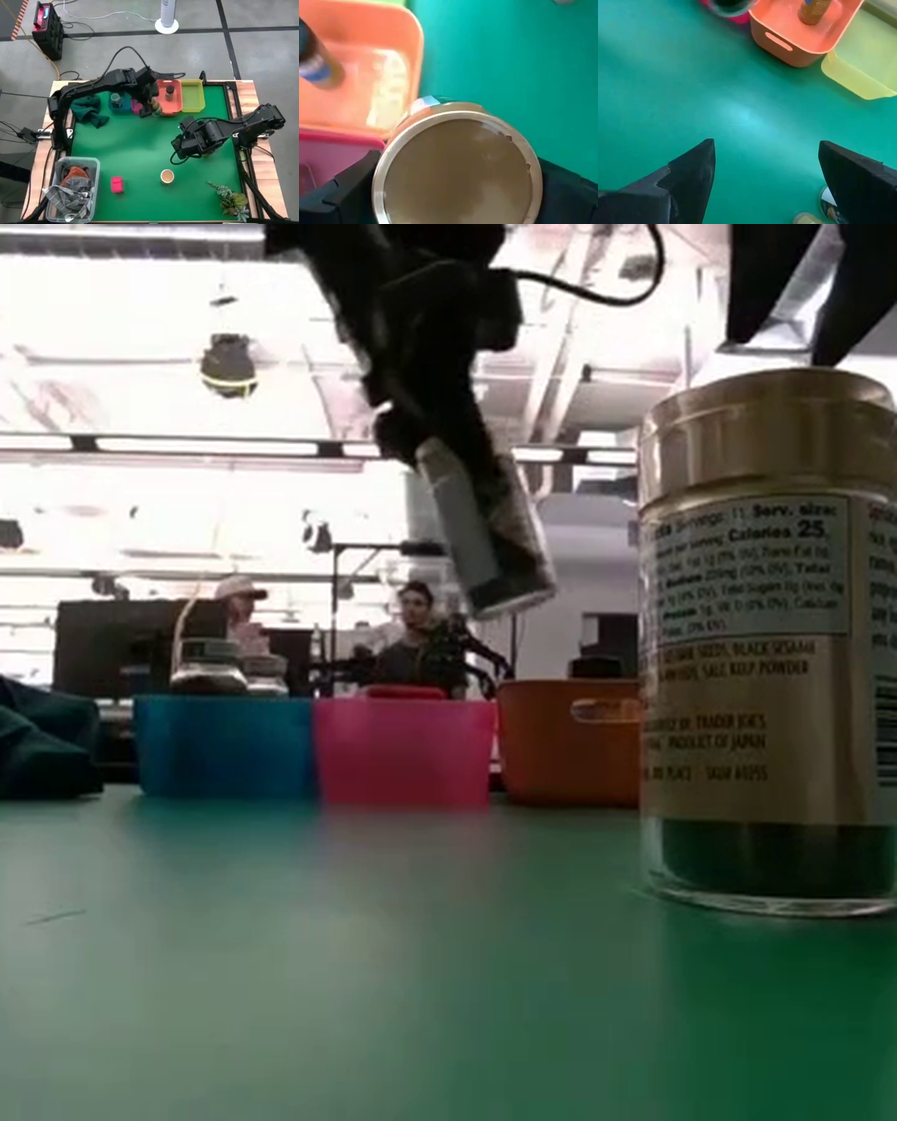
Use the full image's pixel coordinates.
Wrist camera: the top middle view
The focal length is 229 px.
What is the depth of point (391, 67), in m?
0.314
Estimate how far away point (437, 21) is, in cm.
33.2
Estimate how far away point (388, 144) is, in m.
0.078
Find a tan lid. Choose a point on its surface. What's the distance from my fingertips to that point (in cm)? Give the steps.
Where the fingertips would meet: at (447, 161), depth ≈ 11.0 cm
Tan lid: at (457, 182), depth ≈ 7.9 cm
Forward = object depth − fingertip depth = 7.9 − 11.0 = -3.1 cm
Right of the fingertips ≈ 0.1 cm
Down from the fingertips ≈ 0.2 cm
Total distance = √(forward² + right² + down²) = √((-3.1)² + 0.1² + 0.2²) = 3.1 cm
